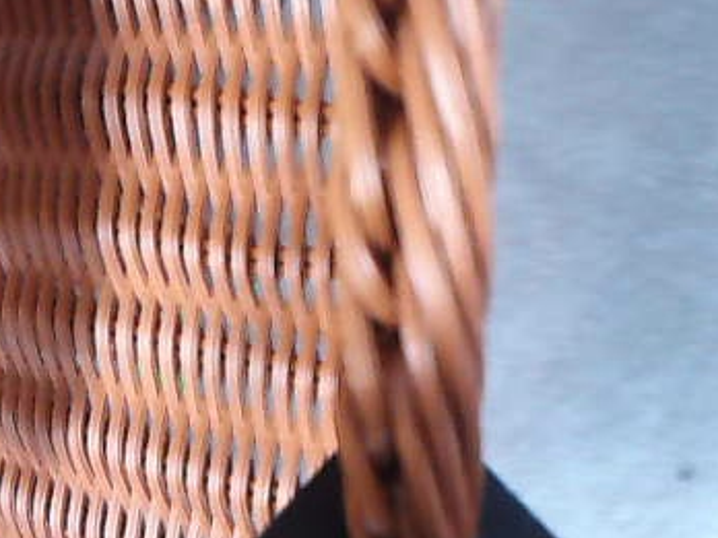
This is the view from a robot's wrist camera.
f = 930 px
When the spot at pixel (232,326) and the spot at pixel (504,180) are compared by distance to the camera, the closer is the spot at pixel (232,326).
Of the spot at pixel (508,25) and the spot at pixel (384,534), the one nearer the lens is the spot at pixel (384,534).
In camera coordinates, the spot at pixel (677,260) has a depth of 29.7 cm.
